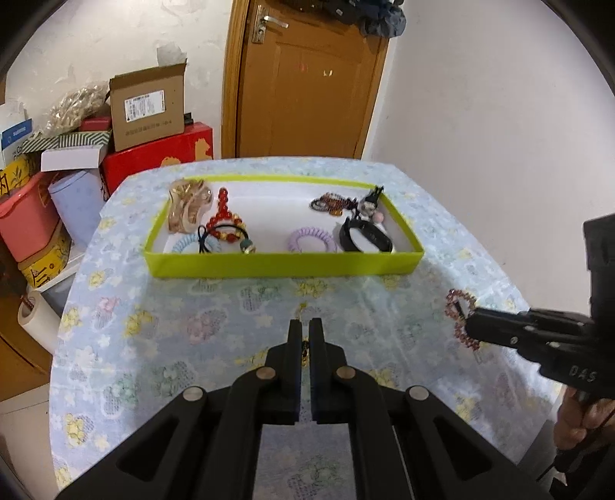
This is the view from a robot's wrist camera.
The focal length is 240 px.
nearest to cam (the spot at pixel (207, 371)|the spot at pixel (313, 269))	spot at pixel (207, 371)
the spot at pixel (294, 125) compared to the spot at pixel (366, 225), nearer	spot at pixel (366, 225)
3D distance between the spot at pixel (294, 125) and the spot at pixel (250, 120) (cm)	24
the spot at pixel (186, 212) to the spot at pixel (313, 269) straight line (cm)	15
